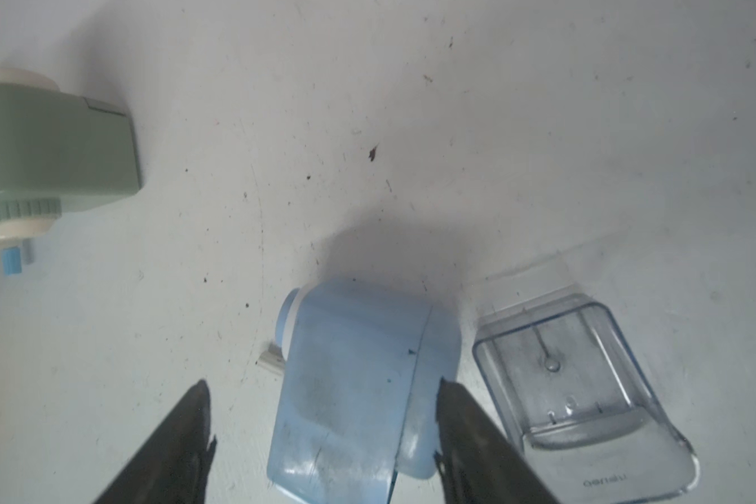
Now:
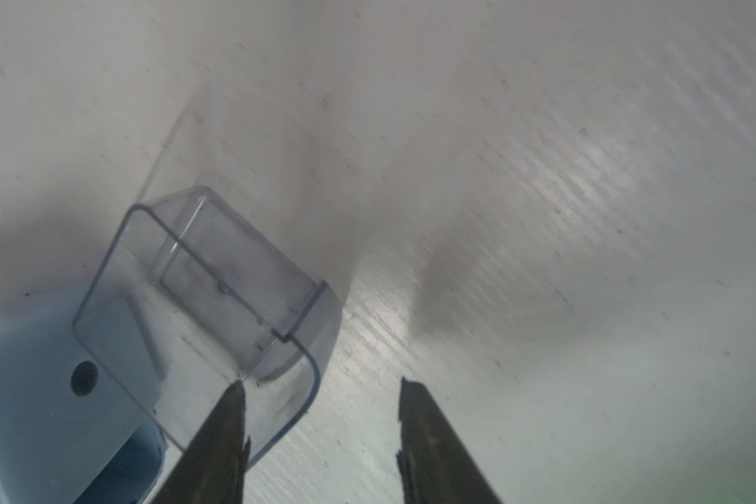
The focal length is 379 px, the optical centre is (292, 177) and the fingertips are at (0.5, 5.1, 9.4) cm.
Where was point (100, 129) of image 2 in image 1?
[510, 215]
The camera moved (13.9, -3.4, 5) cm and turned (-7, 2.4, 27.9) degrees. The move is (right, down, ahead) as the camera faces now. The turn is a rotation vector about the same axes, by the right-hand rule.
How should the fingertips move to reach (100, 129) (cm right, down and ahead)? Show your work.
Match in image 1: (510, 215)
Lens distortion: small
Corrected for the turn = (510, 215) rotated by (7, -2.4, -27.9) degrees = (474, 69)
Parallax in x = 474 − 100 = 374 px
Pixels from centre = 474 − 292 = 182 px
Depth = (focal length × move right − pixels from centre × move ahead) ÷ parallax = (379 × 13.9 − 182 × 5) ÷ 374 = (5268.1 − 910) ÷ 374 = 4358.1 ÷ 374 = 11.7 cm
Right of the camera = (x − centre x) × depth ÷ focal length = (100 − 292) × 11.7 ÷ 379 = -5.9 cm
Down from the camera = (y − centre y) × depth ÷ focal length = (129 − 177) × 11.7 ÷ 379 = -1.5 cm
Offset = (right, down, depth) − fingertips = (-5.9, -1.5, 11.7) − (0.5, 5.1, 9.4) = (-6.4, -6.6, 2.3) cm
Would the fingertips close on that exact spot? no
